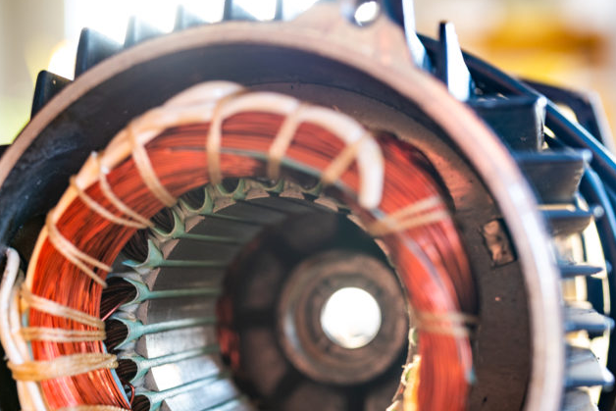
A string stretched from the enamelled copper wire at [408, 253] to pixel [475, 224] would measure 42 mm.
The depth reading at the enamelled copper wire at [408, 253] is 248 mm.
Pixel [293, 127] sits 253 mm from the camera.
